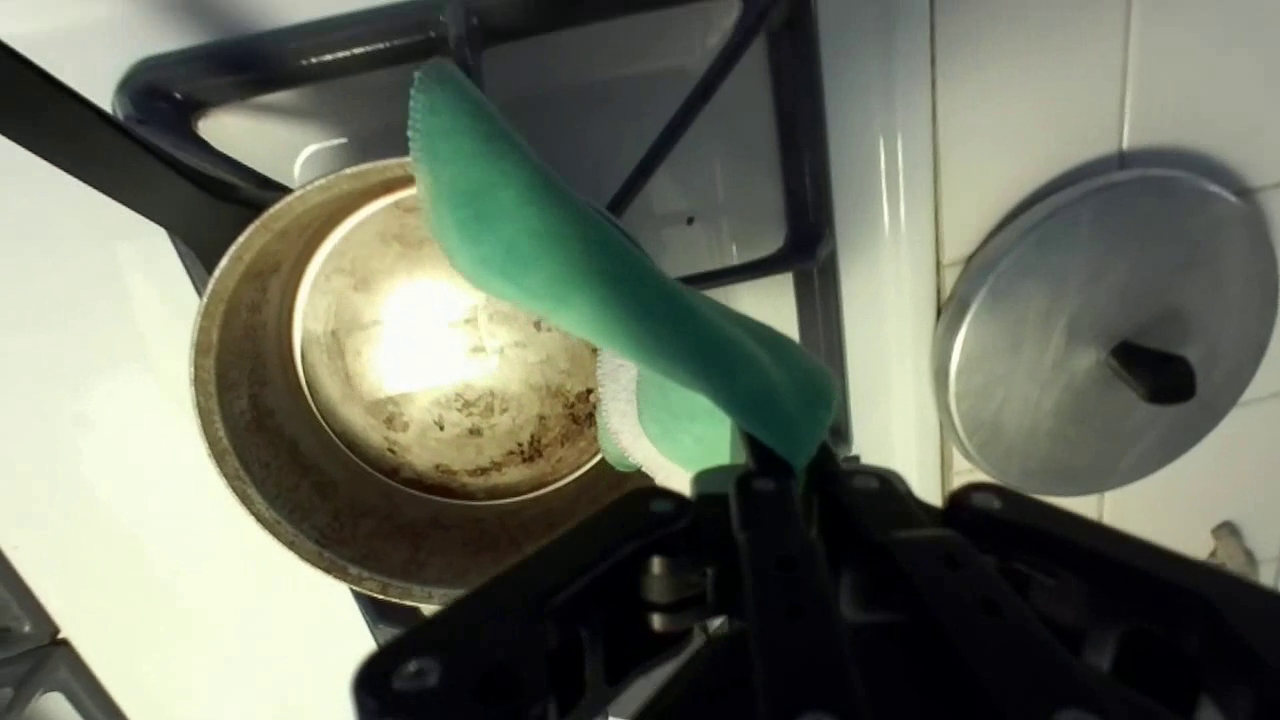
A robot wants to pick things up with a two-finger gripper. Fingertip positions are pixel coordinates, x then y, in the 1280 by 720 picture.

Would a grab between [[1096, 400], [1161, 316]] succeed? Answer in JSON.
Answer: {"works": true}

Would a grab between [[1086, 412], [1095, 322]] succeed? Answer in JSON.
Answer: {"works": false, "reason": "slips"}

